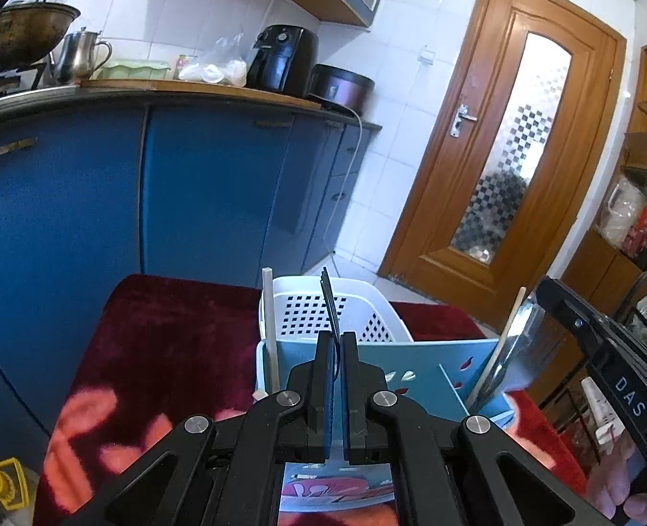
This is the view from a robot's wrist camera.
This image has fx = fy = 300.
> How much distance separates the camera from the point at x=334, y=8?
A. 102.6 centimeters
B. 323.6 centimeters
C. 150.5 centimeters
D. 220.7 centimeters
A
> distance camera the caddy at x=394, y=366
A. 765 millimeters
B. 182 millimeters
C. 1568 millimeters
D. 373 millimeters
B
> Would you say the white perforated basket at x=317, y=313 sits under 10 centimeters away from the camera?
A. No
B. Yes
A
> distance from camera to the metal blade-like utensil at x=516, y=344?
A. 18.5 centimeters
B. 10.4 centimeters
A
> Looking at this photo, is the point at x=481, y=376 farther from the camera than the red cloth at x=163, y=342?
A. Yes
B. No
B
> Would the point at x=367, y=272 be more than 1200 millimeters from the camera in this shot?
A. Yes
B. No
A
